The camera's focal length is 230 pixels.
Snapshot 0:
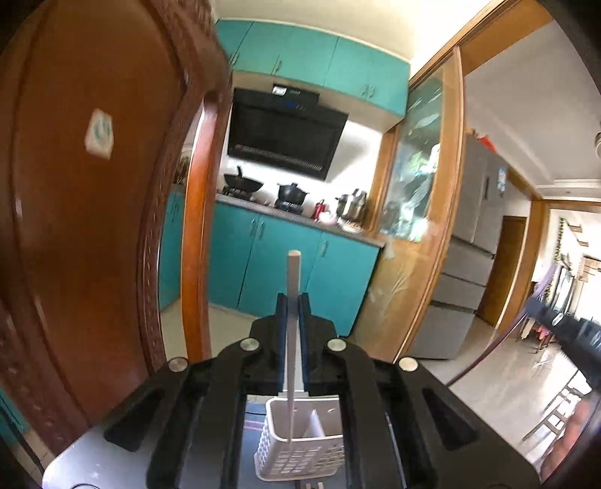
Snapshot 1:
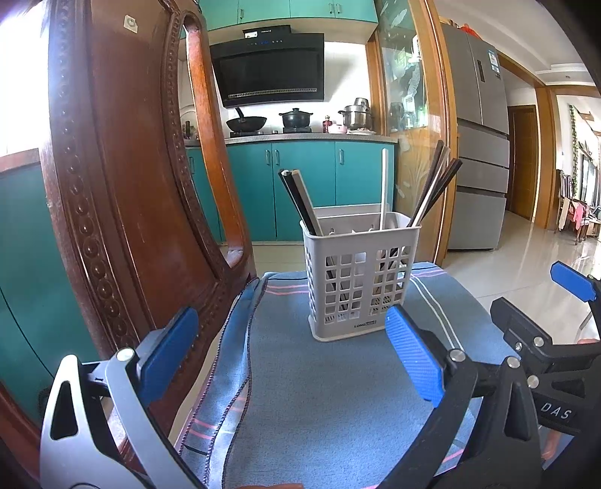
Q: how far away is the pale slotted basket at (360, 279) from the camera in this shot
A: I'd say 0.27 m.
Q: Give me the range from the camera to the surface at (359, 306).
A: Around 0.29 m.
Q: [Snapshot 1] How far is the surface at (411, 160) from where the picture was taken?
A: 1.21 m or so.
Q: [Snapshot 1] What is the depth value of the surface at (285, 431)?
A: Its depth is about 0.17 m.
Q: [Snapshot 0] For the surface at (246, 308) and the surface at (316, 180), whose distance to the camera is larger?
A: The surface at (316, 180) sits farther back.
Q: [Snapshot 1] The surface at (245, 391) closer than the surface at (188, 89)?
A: Yes.
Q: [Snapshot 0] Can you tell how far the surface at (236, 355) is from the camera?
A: I'd say 0.08 m.
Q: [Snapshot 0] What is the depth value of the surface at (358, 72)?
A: Its depth is about 1.40 m.
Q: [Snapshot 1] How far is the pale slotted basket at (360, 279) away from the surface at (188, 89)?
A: Somewhere around 2.28 m.
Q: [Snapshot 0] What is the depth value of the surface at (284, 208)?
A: Roughly 1.66 m.
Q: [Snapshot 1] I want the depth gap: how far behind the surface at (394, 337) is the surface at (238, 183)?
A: The surface at (238, 183) is 1.43 m farther back.
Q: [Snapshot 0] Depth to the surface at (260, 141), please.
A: 1.75 m, roughly.
